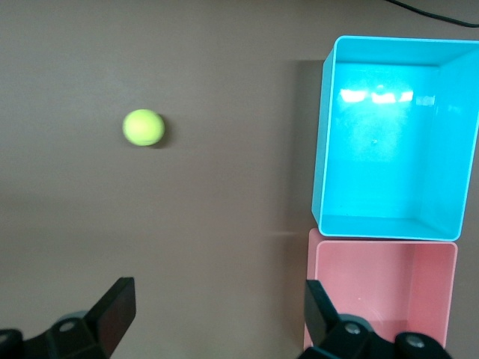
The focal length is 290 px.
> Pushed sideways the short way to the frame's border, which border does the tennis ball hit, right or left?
left
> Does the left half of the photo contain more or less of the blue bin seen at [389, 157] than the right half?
less
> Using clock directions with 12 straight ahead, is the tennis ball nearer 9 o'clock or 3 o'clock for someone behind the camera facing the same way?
9 o'clock
